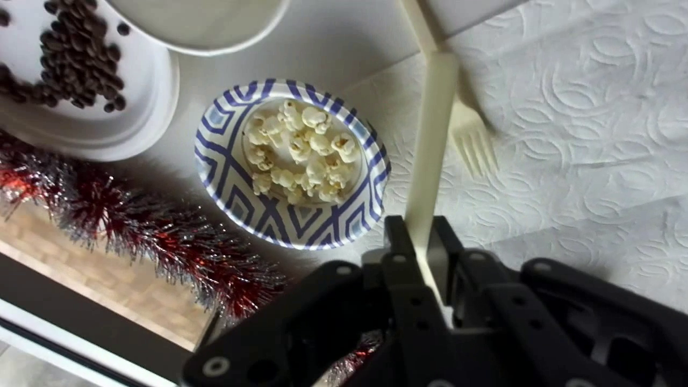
Operator: Give your best guess for how wide the blue-patterned white paper bowl at pixel (314, 226) is. In inches, please. Round it. Digits only.
Robot: 6
Operator: Pick the farther one: the fork at pixel (471, 138) or the blue-patterned white paper bowl at pixel (314, 226).
Robot: blue-patterned white paper bowl
